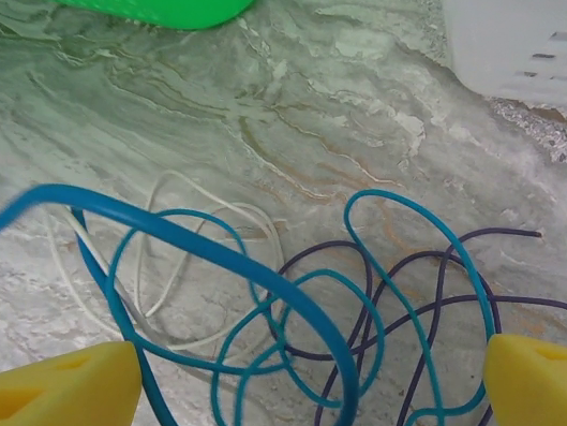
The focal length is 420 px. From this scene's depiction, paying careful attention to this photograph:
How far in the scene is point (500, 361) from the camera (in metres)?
0.09

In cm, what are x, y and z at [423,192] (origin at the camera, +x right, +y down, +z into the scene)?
(5.3, -0.8, 15.5)

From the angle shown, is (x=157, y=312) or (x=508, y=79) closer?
(x=508, y=79)

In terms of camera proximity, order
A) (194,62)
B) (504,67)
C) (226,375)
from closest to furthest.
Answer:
(504,67), (226,375), (194,62)

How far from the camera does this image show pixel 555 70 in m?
0.12

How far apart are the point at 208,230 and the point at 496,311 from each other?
10.9 centimetres

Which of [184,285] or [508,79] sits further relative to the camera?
[184,285]

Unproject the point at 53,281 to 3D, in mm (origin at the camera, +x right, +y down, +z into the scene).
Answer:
(-92, 27, 172)

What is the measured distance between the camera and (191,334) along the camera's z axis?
15.7 cm

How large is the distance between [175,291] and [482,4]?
0.14 metres

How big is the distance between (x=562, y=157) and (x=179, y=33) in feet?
0.56

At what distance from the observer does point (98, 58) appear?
197 mm

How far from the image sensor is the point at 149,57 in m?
0.19

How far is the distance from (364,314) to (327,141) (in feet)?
0.23

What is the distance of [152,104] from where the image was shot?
18.6 cm

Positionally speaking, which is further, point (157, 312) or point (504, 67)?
point (157, 312)

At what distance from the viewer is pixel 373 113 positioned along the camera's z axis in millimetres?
167

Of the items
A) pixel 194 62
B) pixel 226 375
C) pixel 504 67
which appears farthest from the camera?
pixel 194 62

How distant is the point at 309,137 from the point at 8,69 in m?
0.15

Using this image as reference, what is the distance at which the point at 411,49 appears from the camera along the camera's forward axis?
0.17m

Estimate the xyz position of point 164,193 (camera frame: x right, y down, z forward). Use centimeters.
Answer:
(-4.8, -0.8, 17.4)

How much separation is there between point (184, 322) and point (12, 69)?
0.15 metres

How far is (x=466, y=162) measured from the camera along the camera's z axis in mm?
155
